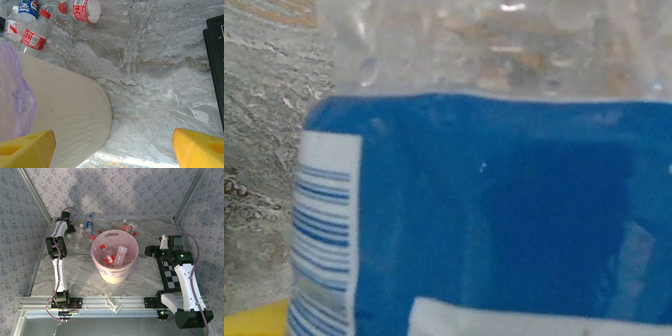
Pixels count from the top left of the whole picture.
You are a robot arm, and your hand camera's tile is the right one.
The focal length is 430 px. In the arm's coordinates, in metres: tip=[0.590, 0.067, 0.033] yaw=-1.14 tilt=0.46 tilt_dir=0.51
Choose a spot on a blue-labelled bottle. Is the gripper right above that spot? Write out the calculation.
Blue-labelled bottle: pixel (533, 243)
Going straight down, the gripper lands at: (512, 296)
Offset right in the picture: about 0.004 m
Offset up in the picture: about 0.022 m
Picture right, in the arm's axes = (cos(yaw), sin(yaw)) = (cos(-1.14), sin(-1.14)) = (0.418, -0.909)
Picture up, in the arm's axes = (-sin(yaw), cos(yaw)) = (0.909, 0.418)
Move = offset right * picture right + offset up * picture up = 0.004 * (0.418, -0.909) + 0.022 * (0.909, 0.418) = (0.022, 0.006) m
Target = tip + move = (0.590, 0.067) + (0.022, 0.006) = (0.612, 0.073) m
Length of the move = sqrt(0.022^2 + 0.006^2) = 0.023 m
Lined up (within 0.02 m)? 0.023 >= 0.02, so no
